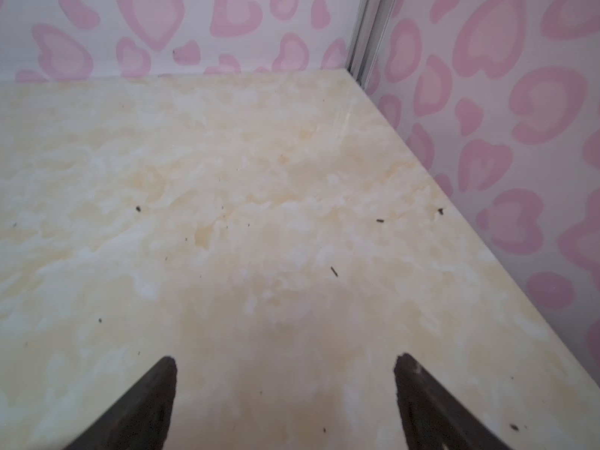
Of the spot at pixel column 218, row 264 and the spot at pixel column 399, row 175, the one nearer the lens is the spot at pixel column 218, row 264.
The range from the camera to the spot at pixel column 576, row 370 is 18.7 cm.
Measured from the camera, the spot at pixel column 391, row 301 is 19.4 cm away.
Between the spot at pixel column 242, row 366 and the spot at pixel column 6, row 102, the one that comes first in depth is the spot at pixel column 242, row 366.
The distance from the camera to the spot at pixel column 164, row 127 is 26.6 cm.
